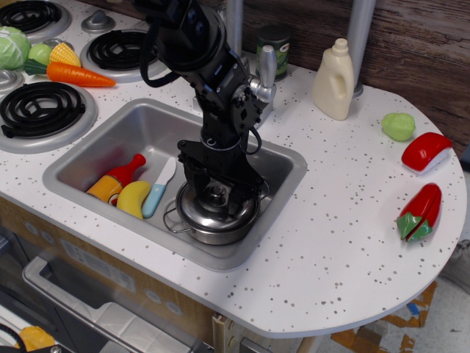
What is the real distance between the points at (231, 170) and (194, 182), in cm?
5.5
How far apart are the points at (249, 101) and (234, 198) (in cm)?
12.4
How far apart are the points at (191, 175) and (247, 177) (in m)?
0.068
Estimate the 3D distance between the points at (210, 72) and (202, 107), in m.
0.084
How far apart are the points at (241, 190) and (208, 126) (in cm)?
8.4
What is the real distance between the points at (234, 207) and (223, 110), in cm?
12.9
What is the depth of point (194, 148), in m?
0.478
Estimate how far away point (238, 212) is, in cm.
49.8
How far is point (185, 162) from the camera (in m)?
0.484
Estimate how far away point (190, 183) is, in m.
0.505
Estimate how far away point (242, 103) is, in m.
0.381
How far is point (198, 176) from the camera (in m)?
0.499
